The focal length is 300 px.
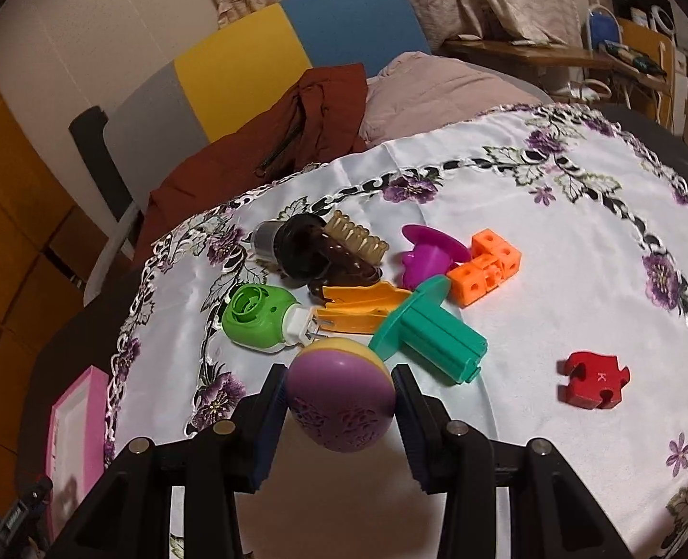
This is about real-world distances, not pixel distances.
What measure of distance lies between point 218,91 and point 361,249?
2.660 feet

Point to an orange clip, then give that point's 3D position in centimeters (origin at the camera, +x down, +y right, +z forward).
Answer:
[360, 311], at (2.2, 1.2, 20.0)

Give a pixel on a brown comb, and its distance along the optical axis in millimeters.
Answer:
[356,241], 208 millimeters

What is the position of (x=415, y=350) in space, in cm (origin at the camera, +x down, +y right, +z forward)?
(4.7, 4.8, 18.9)

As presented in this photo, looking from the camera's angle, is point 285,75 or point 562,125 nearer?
point 562,125

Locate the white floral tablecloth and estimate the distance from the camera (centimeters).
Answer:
[561,304], 16.8 centimeters

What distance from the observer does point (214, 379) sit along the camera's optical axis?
220 mm

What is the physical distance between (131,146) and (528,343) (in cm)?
112.7

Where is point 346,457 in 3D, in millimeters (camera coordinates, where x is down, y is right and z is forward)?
(107, 2, 154)

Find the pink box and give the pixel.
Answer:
(76, 428)

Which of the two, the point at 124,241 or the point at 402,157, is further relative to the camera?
the point at 124,241

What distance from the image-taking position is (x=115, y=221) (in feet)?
3.686

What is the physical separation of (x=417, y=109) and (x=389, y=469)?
1.785 feet

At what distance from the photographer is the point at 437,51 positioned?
829 mm

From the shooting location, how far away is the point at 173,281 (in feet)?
1.129

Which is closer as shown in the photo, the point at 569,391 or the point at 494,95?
the point at 569,391

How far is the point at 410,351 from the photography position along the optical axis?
7.45 inches

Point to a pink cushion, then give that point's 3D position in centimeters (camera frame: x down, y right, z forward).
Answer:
(437,88), at (-36.9, 18.0, 45.9)

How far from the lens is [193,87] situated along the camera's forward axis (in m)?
0.662

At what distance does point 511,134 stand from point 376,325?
0.330 m

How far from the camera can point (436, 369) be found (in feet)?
0.573

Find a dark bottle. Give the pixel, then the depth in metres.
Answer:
[298, 246], 0.242 metres

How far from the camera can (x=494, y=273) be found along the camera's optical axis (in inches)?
7.32
